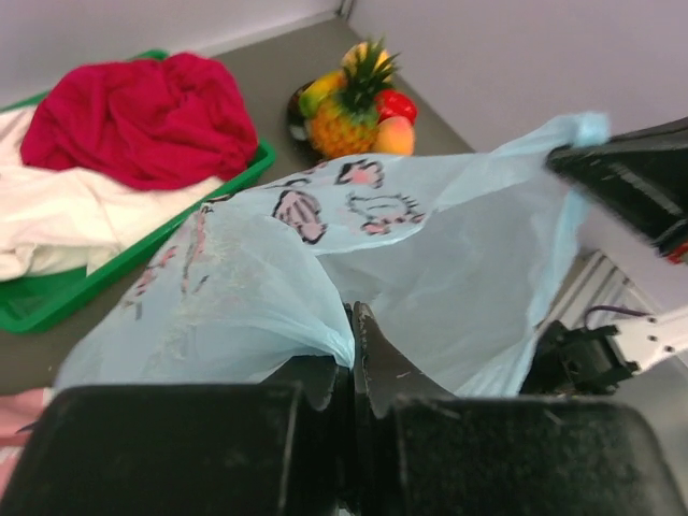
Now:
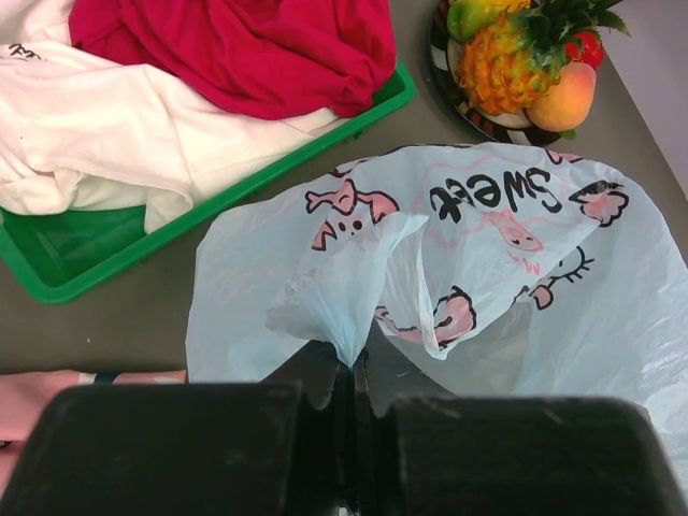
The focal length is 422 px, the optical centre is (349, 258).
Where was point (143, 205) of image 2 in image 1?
[85, 266]
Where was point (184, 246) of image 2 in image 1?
[119, 290]
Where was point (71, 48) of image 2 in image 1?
[22, 168]
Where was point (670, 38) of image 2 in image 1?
[467, 92]
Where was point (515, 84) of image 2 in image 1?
[346, 137]
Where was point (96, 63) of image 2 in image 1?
[41, 174]
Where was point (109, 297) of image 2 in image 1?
[63, 335]
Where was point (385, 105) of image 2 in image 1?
[254, 167]
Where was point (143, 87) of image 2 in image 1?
[76, 184]
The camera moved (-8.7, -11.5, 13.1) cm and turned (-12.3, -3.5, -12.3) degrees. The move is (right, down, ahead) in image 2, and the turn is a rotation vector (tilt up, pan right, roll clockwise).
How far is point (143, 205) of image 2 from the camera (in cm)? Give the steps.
In image 1: (85, 266)
Lens distortion: small
Without the rotation = (85, 266) rotated by (12.3, 3.5, 12.3) degrees = (126, 122)
Shift in y = 122 − 205 = -83 px
Pixels from centre = 122 − 258 = -136 px
Depth = (focal length × move down − pixels from centre × move ahead) / shift = (422 × (-11.5) − (-136) × 13.1) / (-83) = (-4853 − (-1781.6)) / (-83) = -3071.4 / (-83) = 37.0 cm
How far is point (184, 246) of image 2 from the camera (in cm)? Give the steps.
In image 1: (119, 290)
Lens distortion: small
Without the rotation = (119, 290) rotated by (12.3, 3.5, 12.3) degrees = (155, 153)
Shift in y = 153 − 246 = -93 px
Pixels from centre = 153 − 258 = -105 px
Depth = (focal length × move down − pixels from centre × move ahead) / shift = (422 × (-11.5) − (-105) × 13.1) / (-93) = (-4853 − (-1375.5)) / (-93) = -3477.5 / (-93) = 37.4 cm
